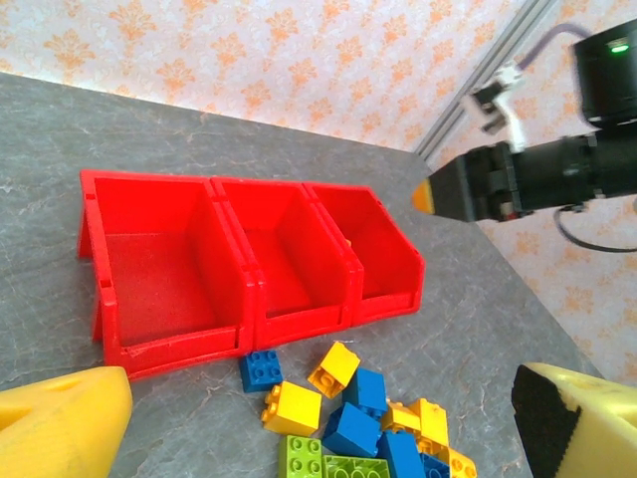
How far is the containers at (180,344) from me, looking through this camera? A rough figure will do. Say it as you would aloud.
thirty-one centimetres
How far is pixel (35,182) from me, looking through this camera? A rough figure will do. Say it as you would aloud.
forty centimetres
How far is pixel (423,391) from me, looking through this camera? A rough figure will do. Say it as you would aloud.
forty-five centimetres
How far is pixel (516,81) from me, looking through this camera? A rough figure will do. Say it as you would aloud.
thirty-four centimetres
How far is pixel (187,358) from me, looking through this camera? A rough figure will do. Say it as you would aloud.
thirty-two centimetres
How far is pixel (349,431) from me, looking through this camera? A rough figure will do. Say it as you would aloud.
thirty-four centimetres
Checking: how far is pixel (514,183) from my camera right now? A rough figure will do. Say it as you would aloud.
thirty-three centimetres
